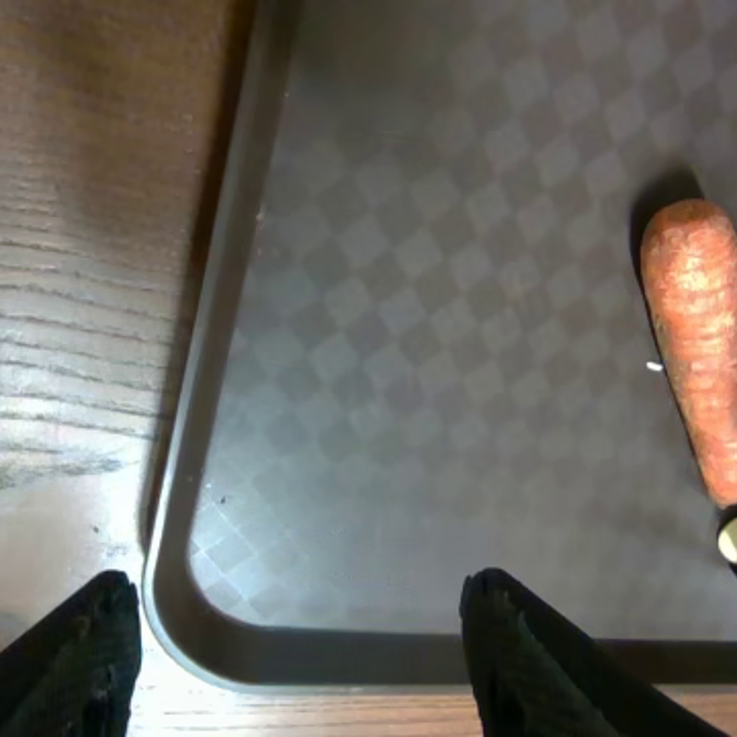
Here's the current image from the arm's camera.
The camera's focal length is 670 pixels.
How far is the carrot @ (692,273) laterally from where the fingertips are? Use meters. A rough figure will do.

Right by 0.12 m

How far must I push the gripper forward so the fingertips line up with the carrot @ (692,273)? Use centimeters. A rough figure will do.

About 11 cm

